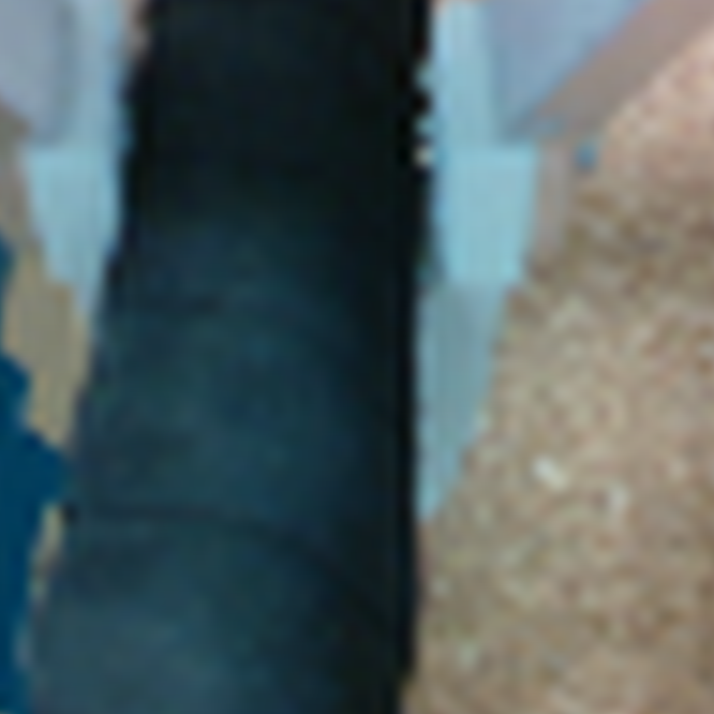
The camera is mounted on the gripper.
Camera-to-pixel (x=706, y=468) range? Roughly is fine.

0.28 meters

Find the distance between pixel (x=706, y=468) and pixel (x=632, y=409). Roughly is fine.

0.02 meters

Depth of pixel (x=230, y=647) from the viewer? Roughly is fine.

0.13 meters

